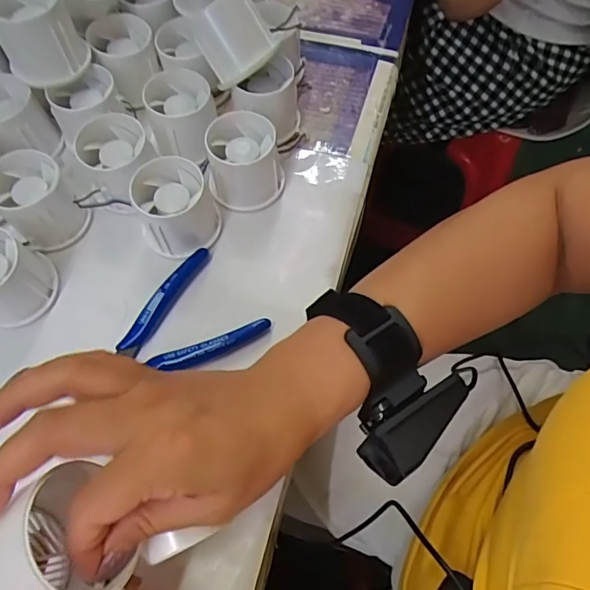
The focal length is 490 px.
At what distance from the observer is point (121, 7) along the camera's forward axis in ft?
1.337

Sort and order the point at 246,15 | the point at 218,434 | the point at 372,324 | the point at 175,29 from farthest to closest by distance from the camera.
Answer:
the point at 175,29 → the point at 246,15 → the point at 372,324 → the point at 218,434

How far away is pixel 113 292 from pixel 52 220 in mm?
64

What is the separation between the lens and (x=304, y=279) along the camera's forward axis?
13.67 inches

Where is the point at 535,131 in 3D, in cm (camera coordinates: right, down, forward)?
(36.8, -25.1, 74.4)

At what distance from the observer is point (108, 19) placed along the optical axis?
0.394 metres

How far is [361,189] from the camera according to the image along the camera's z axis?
38.7 cm

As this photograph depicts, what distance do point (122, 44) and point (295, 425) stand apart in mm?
354

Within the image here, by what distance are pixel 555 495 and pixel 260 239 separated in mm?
244

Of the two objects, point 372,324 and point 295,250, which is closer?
point 372,324

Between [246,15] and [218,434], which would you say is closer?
[218,434]

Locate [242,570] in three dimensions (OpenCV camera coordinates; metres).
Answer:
(-0.029, 0.153, 0.271)

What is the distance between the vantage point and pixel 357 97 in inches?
16.60

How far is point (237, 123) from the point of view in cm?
35.8

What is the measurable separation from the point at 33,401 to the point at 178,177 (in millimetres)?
194

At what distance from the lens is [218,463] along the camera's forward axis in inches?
8.04

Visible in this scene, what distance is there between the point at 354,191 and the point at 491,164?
616 mm

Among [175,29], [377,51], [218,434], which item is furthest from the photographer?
[377,51]

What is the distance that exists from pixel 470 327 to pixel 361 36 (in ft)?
1.055

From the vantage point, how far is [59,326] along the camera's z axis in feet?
1.111

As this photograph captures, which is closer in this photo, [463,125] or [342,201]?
[342,201]

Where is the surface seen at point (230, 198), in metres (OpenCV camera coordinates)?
(-0.049, -0.074, 0.371)

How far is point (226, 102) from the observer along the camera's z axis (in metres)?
0.414
